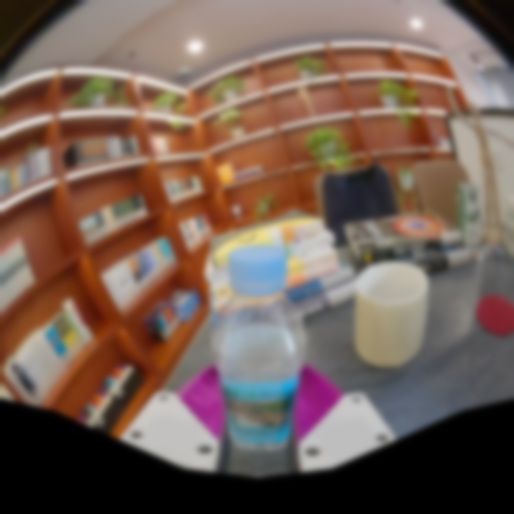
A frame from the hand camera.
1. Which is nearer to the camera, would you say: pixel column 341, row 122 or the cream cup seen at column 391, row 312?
Going with the cream cup seen at column 391, row 312.
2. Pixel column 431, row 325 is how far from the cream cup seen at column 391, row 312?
Somewhere around 12.0 cm.
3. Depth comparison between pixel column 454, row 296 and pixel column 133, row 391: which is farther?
It would be pixel column 133, row 391.
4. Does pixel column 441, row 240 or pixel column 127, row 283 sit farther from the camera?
It would be pixel column 127, row 283.
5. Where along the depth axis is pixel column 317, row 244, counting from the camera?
Maybe 37.0 cm.
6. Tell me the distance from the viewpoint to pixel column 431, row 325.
About 21.8 cm from the camera.
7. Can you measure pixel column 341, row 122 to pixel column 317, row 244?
Around 219.9 cm, point to point.
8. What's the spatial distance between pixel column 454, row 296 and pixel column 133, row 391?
roughly 153.3 cm
